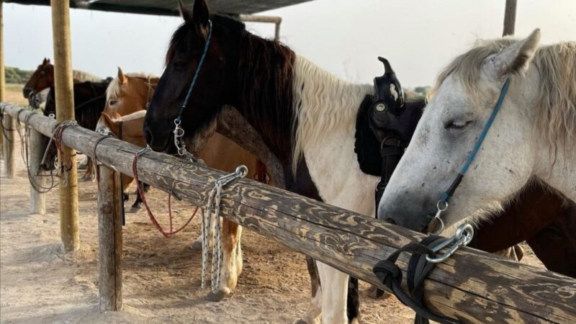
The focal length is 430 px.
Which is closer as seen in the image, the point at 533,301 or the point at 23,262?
the point at 533,301

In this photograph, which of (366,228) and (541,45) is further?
(541,45)

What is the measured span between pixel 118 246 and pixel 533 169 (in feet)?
9.02

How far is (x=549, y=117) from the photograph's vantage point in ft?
4.58

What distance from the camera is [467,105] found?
1408 mm

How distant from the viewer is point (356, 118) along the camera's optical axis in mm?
2406

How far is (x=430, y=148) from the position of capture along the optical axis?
145cm

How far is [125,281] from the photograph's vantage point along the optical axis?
3803 mm

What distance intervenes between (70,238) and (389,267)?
4016mm

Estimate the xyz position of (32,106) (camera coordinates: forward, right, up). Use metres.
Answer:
(9.17, -5.39, 1.16)

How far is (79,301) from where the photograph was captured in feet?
11.0

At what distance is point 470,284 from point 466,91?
0.70 m

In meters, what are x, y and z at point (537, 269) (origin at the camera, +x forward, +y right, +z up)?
(0.91, 0.52, -0.23)

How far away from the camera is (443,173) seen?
1441 mm

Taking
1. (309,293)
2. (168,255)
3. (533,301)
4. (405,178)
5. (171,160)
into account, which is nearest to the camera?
(533,301)

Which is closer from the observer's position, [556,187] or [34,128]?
[556,187]

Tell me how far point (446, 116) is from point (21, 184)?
309 inches

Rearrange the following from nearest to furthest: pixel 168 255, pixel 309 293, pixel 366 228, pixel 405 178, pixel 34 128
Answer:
pixel 366 228 → pixel 405 178 → pixel 309 293 → pixel 168 255 → pixel 34 128

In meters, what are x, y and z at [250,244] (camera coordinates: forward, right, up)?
(4.86, -0.42, -0.92)

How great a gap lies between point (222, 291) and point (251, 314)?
369 mm

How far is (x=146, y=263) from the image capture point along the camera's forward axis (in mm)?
4262

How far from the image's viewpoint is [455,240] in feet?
3.42

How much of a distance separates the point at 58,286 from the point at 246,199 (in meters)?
2.73
